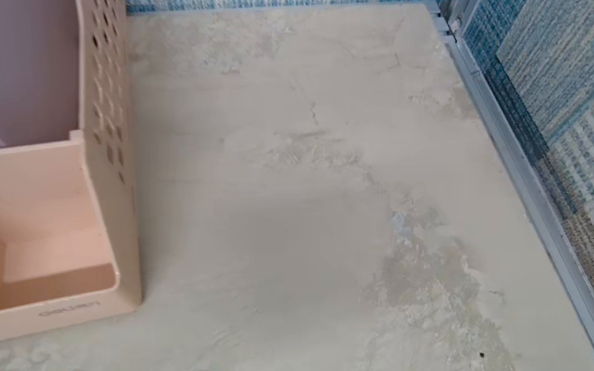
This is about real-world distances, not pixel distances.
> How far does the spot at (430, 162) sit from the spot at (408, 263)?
I'd say 9.8 centimetres.
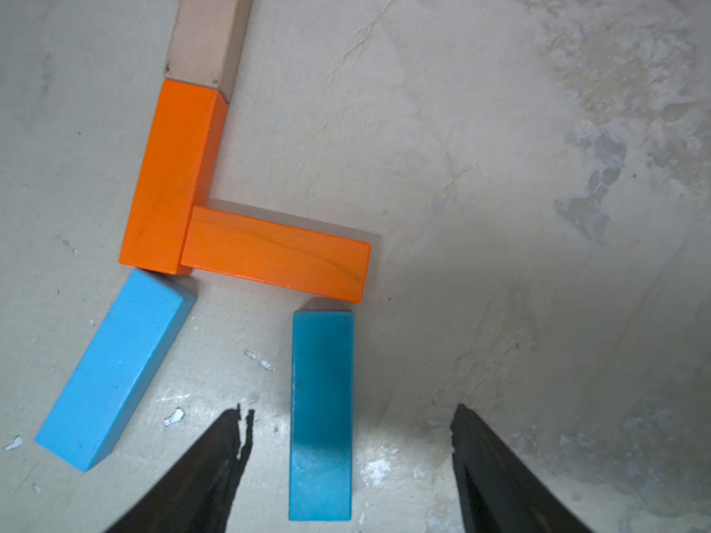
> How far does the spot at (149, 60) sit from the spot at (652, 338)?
I'd say 31.2 centimetres.
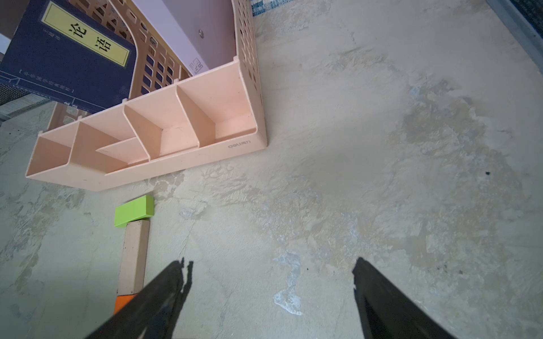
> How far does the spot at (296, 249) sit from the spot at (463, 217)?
I'd say 17.1 centimetres.
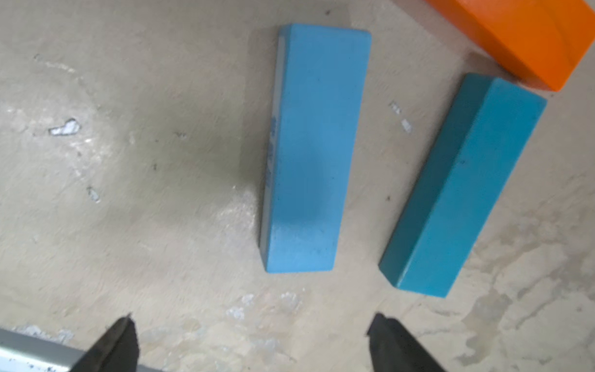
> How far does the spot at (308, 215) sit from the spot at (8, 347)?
I'd say 12.5 centimetres.
